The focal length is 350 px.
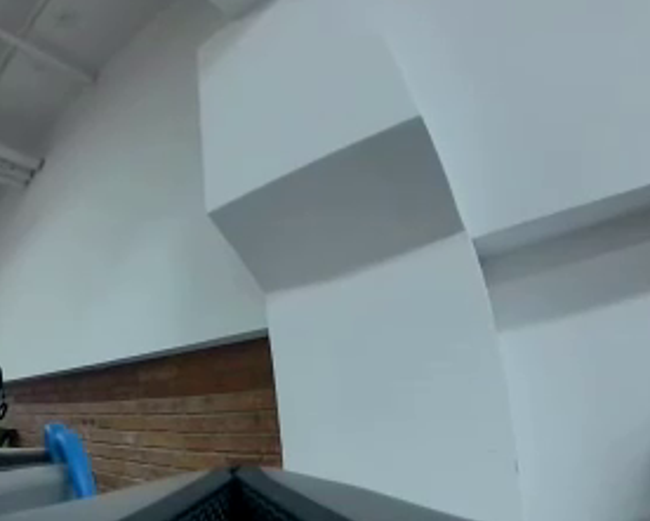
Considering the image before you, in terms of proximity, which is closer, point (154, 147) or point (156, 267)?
point (156, 267)

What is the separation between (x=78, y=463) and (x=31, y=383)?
2.25 meters

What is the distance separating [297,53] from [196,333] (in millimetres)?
705

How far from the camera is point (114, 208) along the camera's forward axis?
1.23 meters

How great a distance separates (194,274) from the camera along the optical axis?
0.93 m

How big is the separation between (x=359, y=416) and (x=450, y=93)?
64.7cm

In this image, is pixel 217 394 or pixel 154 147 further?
pixel 154 147

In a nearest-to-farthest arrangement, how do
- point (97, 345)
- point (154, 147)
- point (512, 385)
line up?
1. point (512, 385)
2. point (97, 345)
3. point (154, 147)

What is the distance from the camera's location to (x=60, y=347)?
120.5cm

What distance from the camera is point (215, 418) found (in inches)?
37.62

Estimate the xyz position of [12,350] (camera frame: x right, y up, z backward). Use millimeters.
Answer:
(-1735, -483, -1471)

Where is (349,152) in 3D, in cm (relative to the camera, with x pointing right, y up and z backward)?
(4.1, 16.9, -55.7)

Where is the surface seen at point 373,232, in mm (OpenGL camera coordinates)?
(84, 49, -632)

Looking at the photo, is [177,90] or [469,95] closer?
[469,95]

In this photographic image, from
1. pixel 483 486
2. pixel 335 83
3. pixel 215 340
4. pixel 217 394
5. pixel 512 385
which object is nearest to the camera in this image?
pixel 483 486

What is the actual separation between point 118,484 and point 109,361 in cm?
52.8

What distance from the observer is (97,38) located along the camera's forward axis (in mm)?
1535

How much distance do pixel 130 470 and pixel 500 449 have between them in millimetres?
1230

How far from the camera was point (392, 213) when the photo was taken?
1.991 ft

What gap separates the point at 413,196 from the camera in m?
0.59

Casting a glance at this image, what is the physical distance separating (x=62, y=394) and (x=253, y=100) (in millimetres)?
1648

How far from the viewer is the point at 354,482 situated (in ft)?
1.84

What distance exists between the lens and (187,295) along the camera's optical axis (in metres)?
0.93
